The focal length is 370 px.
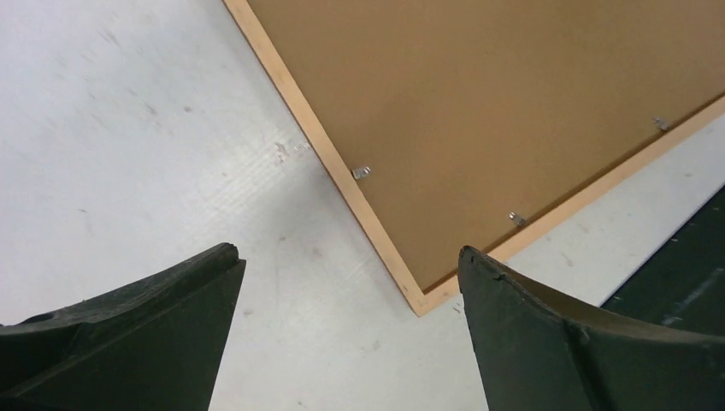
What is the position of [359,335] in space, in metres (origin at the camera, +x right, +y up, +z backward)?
(-0.001, -0.115, -0.339)

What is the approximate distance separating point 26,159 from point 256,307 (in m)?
0.212

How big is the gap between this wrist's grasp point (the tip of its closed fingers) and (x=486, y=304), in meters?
0.057

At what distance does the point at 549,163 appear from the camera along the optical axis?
0.350 meters

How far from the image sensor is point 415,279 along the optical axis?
0.337m

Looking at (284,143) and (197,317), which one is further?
(284,143)

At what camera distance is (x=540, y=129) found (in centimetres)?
34.6

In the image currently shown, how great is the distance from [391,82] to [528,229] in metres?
0.180

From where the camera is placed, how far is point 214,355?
12.2 cm

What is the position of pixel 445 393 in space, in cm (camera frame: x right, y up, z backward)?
(8.3, -17.9, -35.9)

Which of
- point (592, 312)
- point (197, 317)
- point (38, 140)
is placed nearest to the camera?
point (592, 312)

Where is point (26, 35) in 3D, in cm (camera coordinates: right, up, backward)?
(-25.0, 13.1, -27.5)

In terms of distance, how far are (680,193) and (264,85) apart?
16.76 inches

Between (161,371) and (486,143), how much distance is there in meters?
0.315

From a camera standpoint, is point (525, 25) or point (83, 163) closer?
point (83, 163)

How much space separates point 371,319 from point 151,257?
0.196m

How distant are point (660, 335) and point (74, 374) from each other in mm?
100

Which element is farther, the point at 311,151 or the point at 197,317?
the point at 311,151

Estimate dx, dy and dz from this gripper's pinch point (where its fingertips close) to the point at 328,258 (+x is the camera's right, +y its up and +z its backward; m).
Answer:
(-0.023, -0.025, -0.178)

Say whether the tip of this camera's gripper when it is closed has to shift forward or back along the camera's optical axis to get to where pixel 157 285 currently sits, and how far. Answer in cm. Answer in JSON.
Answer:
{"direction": "back", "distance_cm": 5.3}

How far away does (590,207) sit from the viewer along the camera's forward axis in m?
0.363

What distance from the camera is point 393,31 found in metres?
0.316

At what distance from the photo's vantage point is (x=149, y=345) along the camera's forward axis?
3.36 inches

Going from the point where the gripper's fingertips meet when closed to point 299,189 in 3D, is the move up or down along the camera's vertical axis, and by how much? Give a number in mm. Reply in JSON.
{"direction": "up", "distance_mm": 35}

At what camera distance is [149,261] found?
0.304 meters

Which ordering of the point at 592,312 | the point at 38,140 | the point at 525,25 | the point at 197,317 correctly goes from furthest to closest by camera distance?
the point at 525,25, the point at 38,140, the point at 197,317, the point at 592,312

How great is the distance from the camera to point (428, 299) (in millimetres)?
328
